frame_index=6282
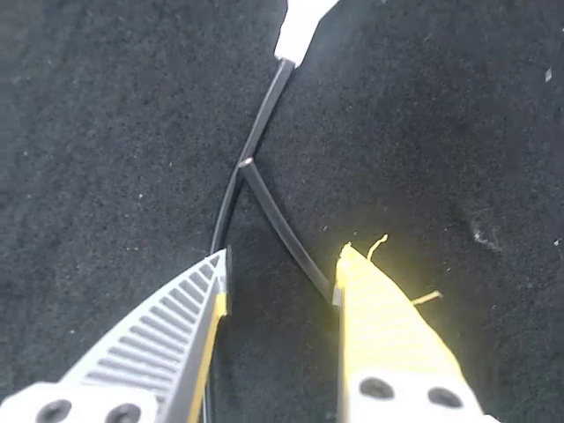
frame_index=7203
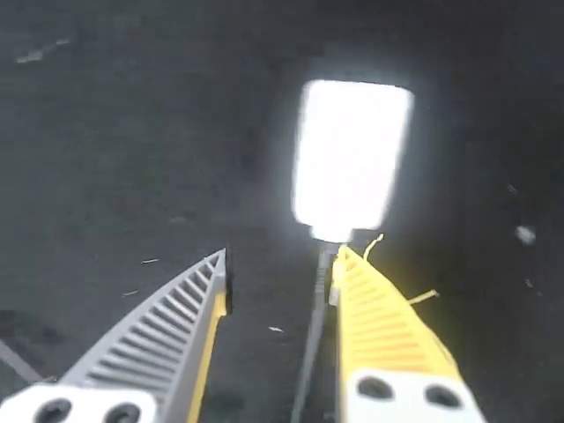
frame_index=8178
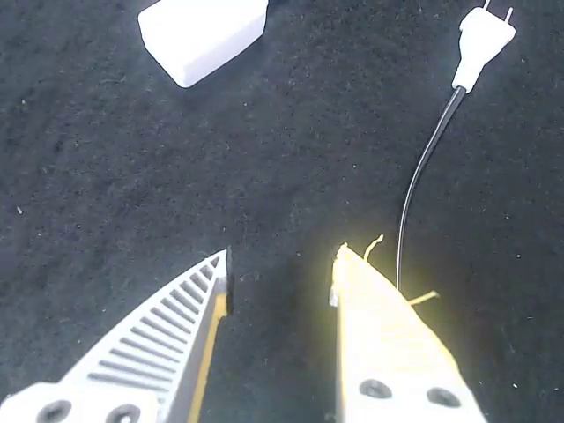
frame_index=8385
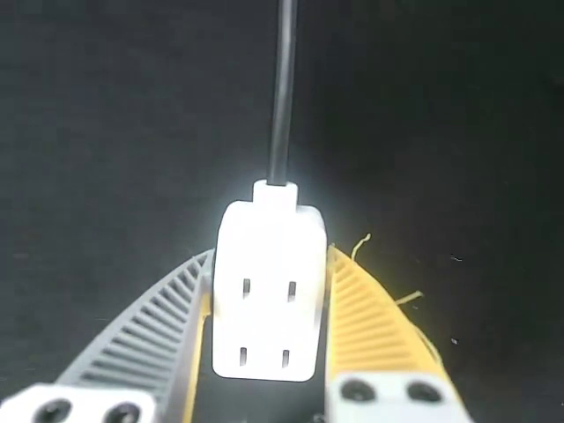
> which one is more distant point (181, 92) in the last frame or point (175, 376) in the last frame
point (181, 92) in the last frame
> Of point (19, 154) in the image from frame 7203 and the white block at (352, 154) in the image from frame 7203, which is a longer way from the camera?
point (19, 154) in the image from frame 7203
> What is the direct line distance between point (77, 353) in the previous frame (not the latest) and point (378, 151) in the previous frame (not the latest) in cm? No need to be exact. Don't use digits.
fifteen centimetres
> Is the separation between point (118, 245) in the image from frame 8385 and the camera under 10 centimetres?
no
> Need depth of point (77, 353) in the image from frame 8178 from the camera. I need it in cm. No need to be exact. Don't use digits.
fifteen centimetres
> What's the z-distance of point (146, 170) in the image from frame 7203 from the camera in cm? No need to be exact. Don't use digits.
fifteen centimetres
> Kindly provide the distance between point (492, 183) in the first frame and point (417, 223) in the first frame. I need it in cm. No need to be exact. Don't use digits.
three centimetres
